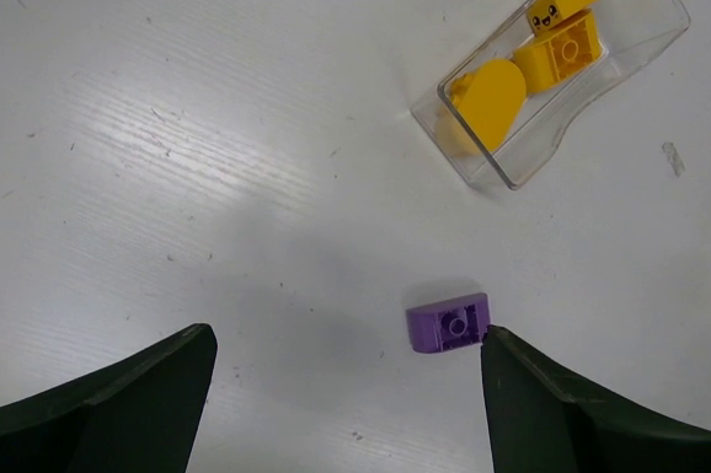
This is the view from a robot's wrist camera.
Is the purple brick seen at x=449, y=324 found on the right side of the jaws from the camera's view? Yes.
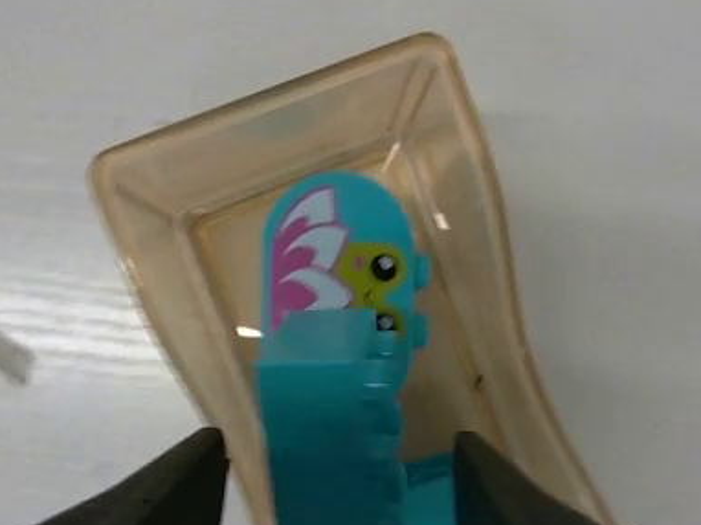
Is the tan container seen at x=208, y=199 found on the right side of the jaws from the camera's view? No.
